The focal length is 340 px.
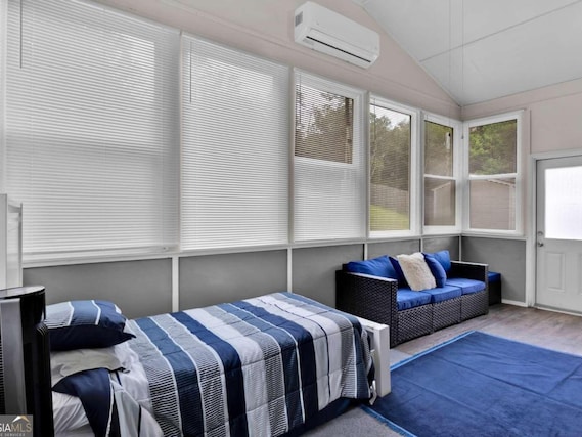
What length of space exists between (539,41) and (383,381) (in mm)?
4248

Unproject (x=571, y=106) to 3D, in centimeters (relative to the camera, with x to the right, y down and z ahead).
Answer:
(358, -142, 435)

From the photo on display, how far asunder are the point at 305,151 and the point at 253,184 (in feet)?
2.43

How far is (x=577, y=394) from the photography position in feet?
7.96

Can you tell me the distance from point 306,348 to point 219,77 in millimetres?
2317

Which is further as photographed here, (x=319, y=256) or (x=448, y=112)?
(x=448, y=112)

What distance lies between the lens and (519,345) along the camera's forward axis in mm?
3343

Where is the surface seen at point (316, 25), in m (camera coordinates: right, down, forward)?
(0.24, -1.83, 3.24)

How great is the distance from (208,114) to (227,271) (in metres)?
1.37

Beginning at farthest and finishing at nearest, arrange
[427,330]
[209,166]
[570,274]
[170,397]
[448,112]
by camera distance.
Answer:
[448,112] > [570,274] > [427,330] > [209,166] > [170,397]

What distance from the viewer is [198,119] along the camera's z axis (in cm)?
287

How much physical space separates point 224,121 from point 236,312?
163 centimetres

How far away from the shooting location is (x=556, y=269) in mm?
4537

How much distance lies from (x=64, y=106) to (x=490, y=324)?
15.2 ft

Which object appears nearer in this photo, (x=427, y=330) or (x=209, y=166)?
(x=209, y=166)

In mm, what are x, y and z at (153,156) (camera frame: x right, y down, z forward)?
(-1061, -483, 2670)

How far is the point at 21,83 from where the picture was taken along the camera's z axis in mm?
2186

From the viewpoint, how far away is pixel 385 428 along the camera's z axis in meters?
2.07

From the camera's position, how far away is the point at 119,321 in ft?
5.62

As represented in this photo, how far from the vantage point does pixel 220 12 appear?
118 inches

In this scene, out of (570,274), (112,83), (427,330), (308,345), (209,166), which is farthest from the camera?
(570,274)

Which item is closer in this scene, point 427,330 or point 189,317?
point 189,317

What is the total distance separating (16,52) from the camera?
7.13 feet
